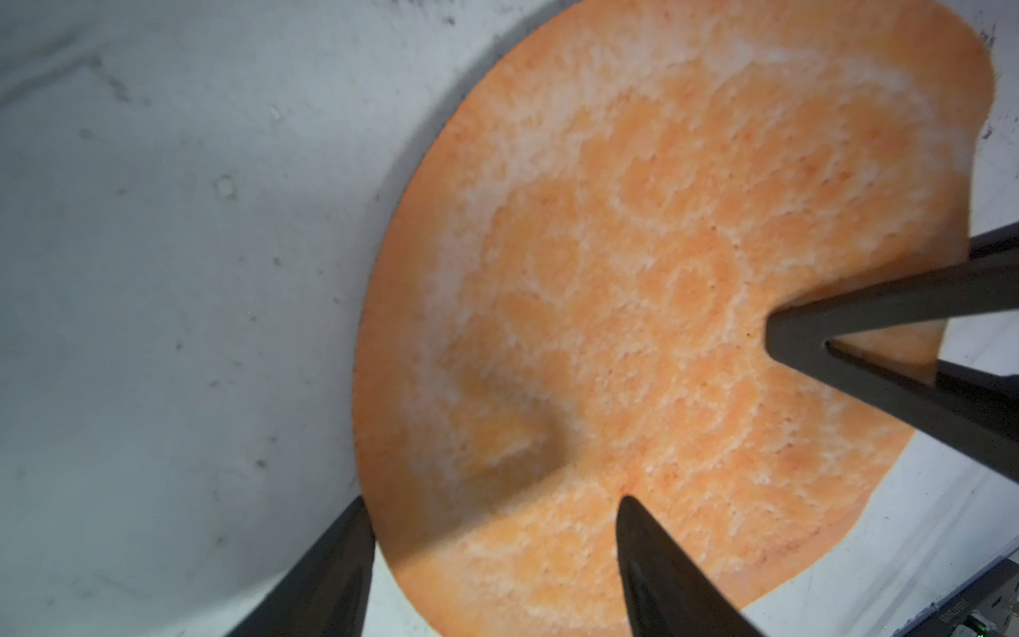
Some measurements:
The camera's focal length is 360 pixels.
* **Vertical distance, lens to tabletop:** 9.0cm
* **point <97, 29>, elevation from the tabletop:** 0.0cm
